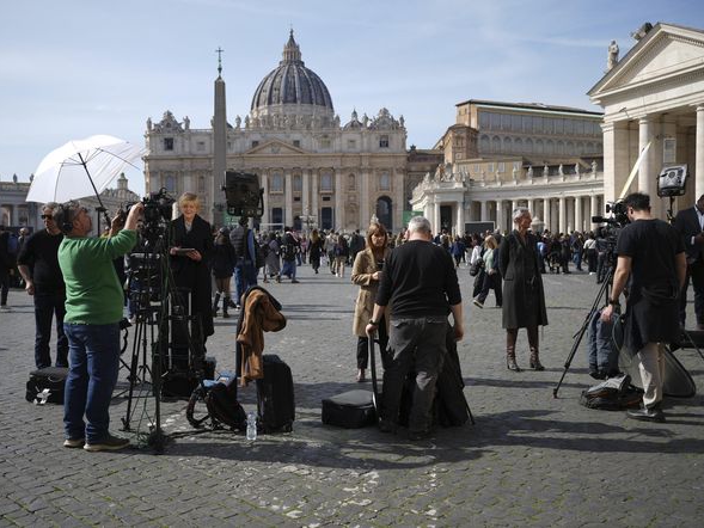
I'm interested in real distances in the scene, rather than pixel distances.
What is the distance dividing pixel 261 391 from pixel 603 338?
3574 millimetres

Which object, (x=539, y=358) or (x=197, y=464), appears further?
(x=539, y=358)

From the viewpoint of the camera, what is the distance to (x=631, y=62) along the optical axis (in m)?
30.4

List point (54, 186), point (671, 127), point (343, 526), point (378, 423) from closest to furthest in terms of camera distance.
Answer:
1. point (343, 526)
2. point (378, 423)
3. point (54, 186)
4. point (671, 127)

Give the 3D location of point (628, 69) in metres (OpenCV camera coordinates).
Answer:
(12.03, -8.46, 30.88)

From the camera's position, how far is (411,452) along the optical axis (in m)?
4.92

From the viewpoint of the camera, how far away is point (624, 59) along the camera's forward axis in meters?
30.6

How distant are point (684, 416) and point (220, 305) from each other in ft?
38.0

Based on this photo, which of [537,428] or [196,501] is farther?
[537,428]

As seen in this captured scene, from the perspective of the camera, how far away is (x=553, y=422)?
5613 millimetres

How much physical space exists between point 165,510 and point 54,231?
13.0 ft

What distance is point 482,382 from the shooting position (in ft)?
23.3

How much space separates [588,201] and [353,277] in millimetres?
52521

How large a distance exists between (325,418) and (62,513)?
227 cm

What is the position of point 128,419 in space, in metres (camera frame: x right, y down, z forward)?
(-1.74, 1.21, 5.42)

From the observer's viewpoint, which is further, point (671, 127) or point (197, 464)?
point (671, 127)

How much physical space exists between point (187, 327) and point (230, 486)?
5.95ft

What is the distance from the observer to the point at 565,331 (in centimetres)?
1048

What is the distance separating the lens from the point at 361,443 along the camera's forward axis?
5.13 metres

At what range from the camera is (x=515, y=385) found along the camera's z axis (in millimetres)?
6961

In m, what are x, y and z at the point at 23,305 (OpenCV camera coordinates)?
(-7.41, 0.93, 15.65)

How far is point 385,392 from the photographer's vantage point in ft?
17.7

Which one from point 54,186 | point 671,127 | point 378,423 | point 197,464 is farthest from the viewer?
point 671,127
